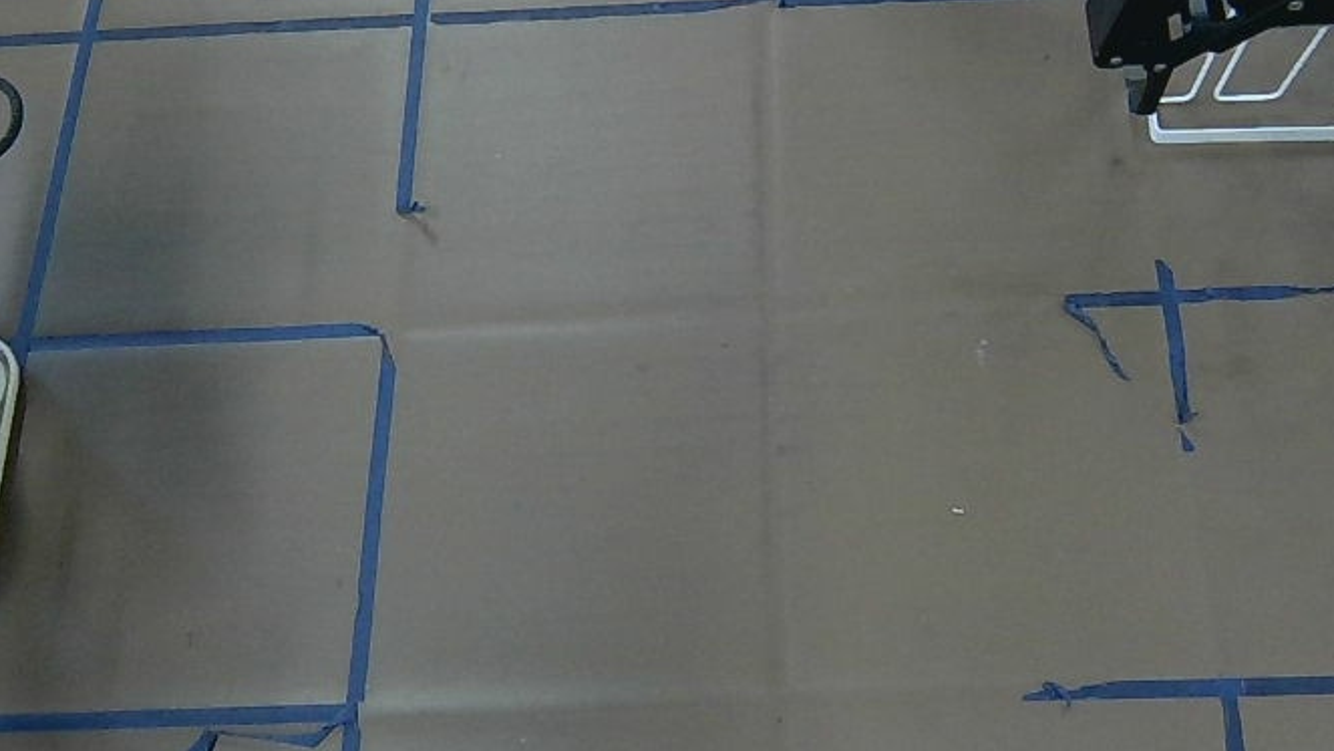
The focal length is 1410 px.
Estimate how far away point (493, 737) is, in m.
0.79
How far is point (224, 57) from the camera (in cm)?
99.0
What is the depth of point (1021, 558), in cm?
81.2
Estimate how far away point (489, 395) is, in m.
0.87
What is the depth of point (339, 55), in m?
0.99
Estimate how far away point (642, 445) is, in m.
0.85
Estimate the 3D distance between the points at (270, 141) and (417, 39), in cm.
12.4
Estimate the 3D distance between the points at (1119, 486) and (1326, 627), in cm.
13.5
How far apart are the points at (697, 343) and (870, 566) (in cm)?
17.6
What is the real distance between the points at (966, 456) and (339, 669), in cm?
38.6
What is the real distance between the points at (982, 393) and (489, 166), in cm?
36.0
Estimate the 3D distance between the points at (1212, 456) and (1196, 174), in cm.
19.3
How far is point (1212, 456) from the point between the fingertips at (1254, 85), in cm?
31.4
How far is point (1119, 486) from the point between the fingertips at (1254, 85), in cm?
31.4
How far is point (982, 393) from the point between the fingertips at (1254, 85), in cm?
31.5
